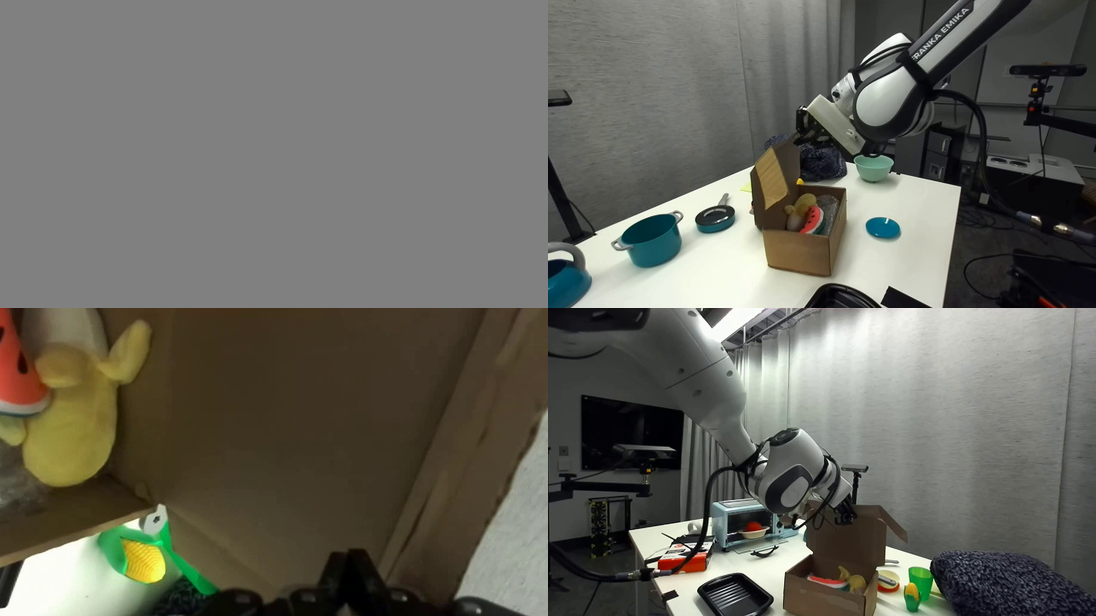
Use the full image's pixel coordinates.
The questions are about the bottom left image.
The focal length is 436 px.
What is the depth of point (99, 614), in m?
0.474
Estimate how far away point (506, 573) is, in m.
0.762
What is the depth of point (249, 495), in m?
0.232
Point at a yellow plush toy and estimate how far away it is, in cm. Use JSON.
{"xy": [74, 436], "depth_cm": 25.1}
